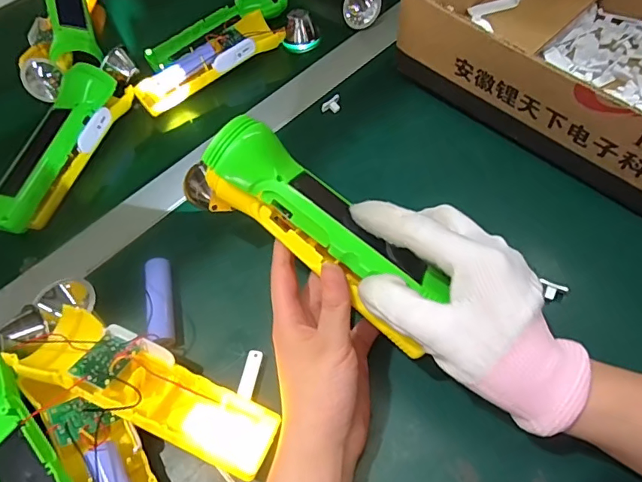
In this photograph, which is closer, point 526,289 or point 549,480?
point 526,289

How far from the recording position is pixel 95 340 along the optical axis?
11.86 inches

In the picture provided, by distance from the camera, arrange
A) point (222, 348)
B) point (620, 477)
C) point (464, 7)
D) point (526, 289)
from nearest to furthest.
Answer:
point (526, 289), point (620, 477), point (222, 348), point (464, 7)

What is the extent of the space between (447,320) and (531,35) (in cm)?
33.3

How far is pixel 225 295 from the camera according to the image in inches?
13.84

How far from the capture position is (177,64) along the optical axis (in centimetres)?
46.9

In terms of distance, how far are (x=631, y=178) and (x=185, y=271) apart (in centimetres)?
34.0

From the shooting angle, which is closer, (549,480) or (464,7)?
(549,480)

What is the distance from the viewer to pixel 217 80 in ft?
1.577

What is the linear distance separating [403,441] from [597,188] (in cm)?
24.4

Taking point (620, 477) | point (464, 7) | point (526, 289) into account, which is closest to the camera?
point (526, 289)

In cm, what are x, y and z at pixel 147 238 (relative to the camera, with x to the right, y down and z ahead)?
(-14.3, -0.2, 38.7)

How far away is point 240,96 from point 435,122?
21.9 cm

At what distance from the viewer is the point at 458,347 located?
22.8 centimetres

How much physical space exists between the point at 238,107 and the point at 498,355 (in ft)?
1.326

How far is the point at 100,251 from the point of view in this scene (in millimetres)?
382

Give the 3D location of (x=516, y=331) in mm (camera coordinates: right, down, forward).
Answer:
(94, 44, 223)

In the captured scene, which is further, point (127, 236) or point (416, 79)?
point (416, 79)

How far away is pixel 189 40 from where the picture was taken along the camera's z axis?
521mm

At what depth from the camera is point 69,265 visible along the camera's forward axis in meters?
0.377

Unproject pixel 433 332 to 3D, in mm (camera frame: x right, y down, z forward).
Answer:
(56, 46, 232)

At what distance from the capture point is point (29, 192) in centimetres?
39.4

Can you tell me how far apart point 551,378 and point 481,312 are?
4.6cm
